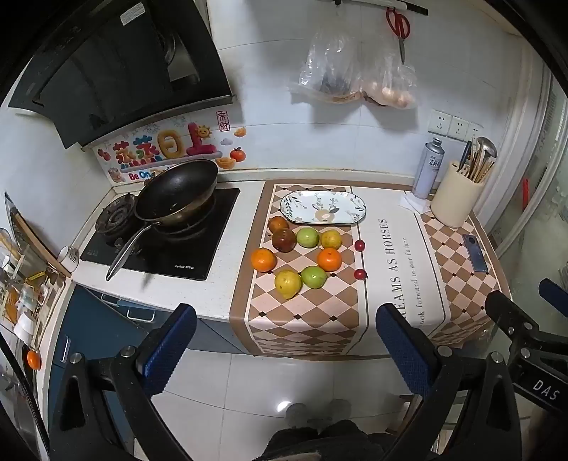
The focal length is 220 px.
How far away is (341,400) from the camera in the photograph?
89.6 cm

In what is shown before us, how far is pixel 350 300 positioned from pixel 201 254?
1.446 feet

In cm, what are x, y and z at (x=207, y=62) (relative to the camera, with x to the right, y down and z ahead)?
(-20.7, -47.5, 40.3)

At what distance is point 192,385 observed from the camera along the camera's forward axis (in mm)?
995

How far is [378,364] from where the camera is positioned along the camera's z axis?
1023 mm

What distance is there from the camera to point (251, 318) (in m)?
0.488

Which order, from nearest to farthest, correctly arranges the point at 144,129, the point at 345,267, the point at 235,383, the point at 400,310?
the point at 400,310 → the point at 345,267 → the point at 144,129 → the point at 235,383

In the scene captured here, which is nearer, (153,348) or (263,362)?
(153,348)

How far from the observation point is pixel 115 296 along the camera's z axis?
1.807 ft

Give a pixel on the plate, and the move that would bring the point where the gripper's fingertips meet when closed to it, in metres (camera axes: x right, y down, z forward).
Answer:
(323, 207), offset (0.124, -0.145, 0.574)

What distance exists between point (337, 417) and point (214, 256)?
982 millimetres

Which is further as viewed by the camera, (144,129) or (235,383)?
(235,383)

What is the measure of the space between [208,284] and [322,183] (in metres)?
0.545

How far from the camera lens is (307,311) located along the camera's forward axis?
0.492 meters

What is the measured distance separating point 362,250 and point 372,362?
0.846 m

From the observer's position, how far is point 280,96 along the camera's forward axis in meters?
0.586

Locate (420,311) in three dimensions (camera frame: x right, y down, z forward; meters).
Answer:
(0.342, 0.179, 0.454)

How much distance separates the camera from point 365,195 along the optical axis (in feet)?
2.451
